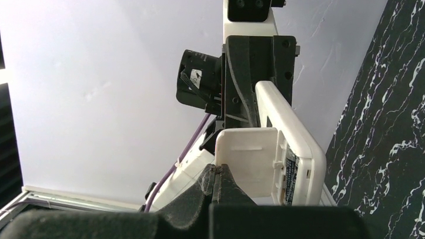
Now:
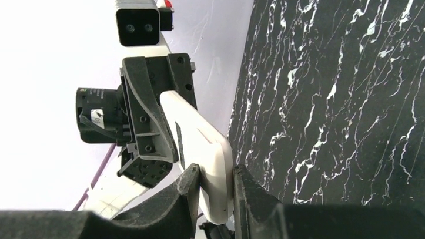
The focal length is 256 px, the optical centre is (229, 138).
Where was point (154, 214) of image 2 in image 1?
on the gripper
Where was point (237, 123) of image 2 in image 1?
[349, 121]
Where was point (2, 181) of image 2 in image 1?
[127, 141]
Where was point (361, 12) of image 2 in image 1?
out of view
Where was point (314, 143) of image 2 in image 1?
out of view
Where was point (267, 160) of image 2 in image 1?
[382, 171]
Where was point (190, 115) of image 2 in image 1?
moved
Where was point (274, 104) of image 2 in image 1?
[405, 105]
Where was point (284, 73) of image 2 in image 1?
out of view
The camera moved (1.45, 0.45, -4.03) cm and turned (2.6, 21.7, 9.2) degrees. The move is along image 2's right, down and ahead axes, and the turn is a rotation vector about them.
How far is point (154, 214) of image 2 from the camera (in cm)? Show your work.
In image 1: it moves with the camera, so can't triangulate
Depth ≈ 7.5 cm
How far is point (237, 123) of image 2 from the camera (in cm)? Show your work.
In image 1: (349, 121)
Lens distortion: small
Without the rotation = (349, 121) rotated by (-2.6, -21.7, -9.2) degrees = (242, 124)
Disparity in x = 242 - 237 = 5 px, too small to triangulate
Depth ≈ 76.9 cm
